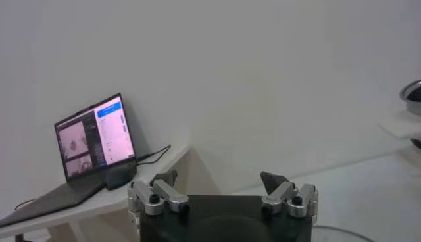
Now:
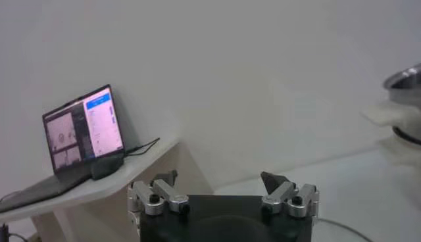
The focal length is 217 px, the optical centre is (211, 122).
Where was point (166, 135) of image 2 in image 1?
[177, 142]
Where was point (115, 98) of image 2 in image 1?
[126, 107]
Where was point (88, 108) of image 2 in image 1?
[99, 116]
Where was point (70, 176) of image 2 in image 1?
[83, 185]
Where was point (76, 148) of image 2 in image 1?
[88, 156]
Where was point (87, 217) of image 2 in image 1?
[98, 224]
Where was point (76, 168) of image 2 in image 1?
[88, 176]
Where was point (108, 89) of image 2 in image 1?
[118, 98]
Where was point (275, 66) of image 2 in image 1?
[286, 73]
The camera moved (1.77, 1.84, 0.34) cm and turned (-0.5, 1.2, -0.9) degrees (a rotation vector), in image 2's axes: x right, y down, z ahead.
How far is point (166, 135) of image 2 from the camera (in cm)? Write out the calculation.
Same point in image 1: (177, 142)
Lens distortion: small
Without the rotation = (177, 142) rotated by (0.5, -1.2, 0.9) degrees = (172, 140)
Disparity in x = 172 - 166 = 6 px, too small to triangulate
Depth by eye: about 74.9 cm
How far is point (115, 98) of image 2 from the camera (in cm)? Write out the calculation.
Same point in image 1: (126, 107)
Lens distortion: small
Without the rotation = (126, 107) rotated by (0.5, -1.2, 0.9) degrees = (121, 104)
Disparity in x = 121 - 115 = 6 px, too small to triangulate
Depth by eye: about 77.3 cm
